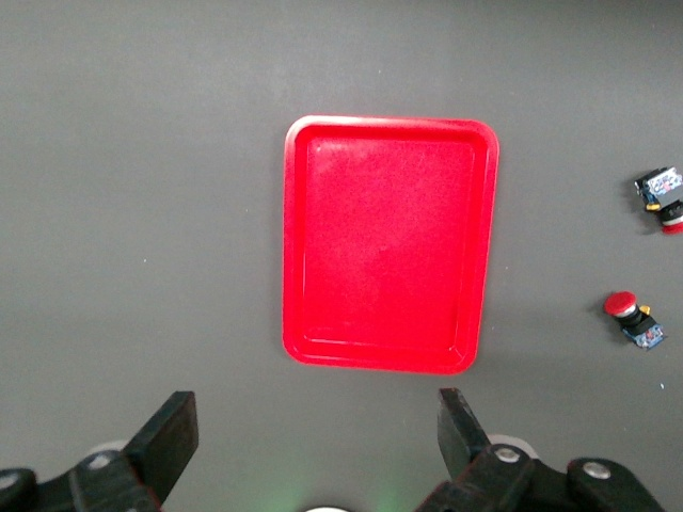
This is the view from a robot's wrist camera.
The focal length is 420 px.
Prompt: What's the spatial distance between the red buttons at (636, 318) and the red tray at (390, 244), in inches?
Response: roughly 12.8 inches

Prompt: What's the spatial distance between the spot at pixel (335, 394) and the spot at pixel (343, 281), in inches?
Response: roughly 6.8 inches

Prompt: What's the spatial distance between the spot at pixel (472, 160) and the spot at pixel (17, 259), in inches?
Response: roughly 26.2 inches

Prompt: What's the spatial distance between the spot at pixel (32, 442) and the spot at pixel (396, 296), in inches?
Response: roughly 25.0 inches

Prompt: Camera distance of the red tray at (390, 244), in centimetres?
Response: About 55.9 centimetres.

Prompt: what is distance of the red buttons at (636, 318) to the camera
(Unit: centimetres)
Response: It's 51.9 centimetres away.

